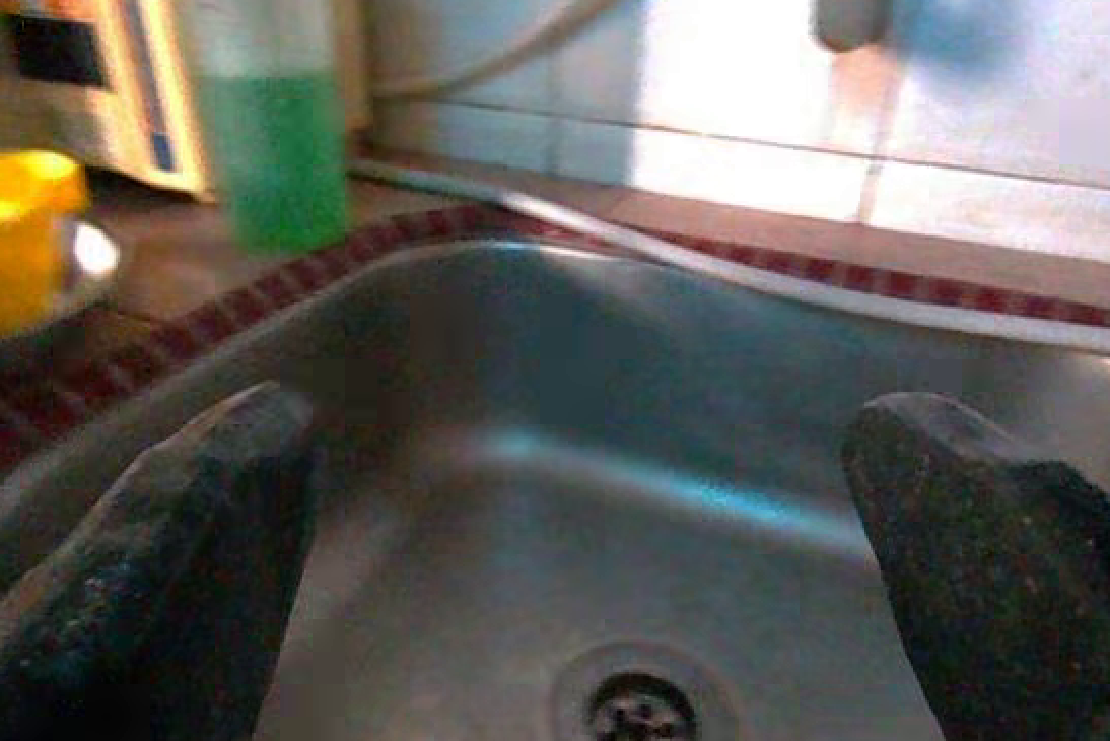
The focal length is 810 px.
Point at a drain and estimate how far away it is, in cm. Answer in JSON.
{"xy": [646, 731], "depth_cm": 36.2}
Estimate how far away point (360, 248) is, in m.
0.422
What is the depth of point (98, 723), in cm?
5.5
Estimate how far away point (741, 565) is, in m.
0.431
